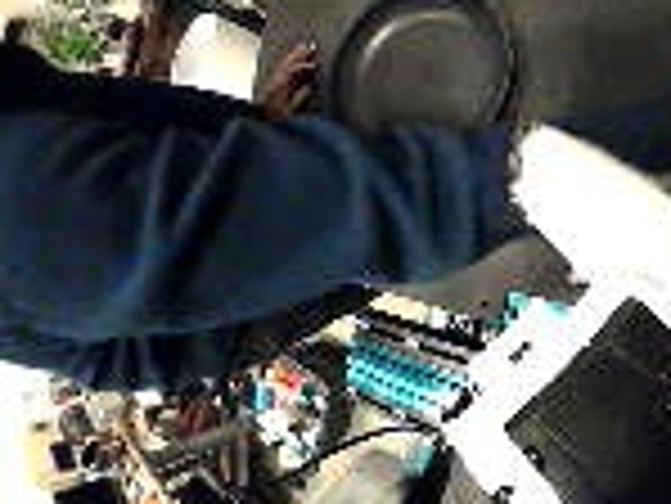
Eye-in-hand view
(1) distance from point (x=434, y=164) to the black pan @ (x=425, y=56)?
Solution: Around 0.323 metres.
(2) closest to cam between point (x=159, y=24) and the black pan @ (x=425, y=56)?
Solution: The black pan @ (x=425, y=56).
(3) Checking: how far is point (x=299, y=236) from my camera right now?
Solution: Around 0.196 metres.
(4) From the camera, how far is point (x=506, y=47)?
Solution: Around 0.328 metres.
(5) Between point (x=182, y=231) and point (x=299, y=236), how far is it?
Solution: Around 0.063 metres.
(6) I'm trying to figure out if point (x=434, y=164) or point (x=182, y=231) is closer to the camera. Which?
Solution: Point (x=182, y=231).
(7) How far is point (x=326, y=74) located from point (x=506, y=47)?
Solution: Around 0.325 metres.
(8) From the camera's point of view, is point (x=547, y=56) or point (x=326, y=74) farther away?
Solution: Point (x=326, y=74).
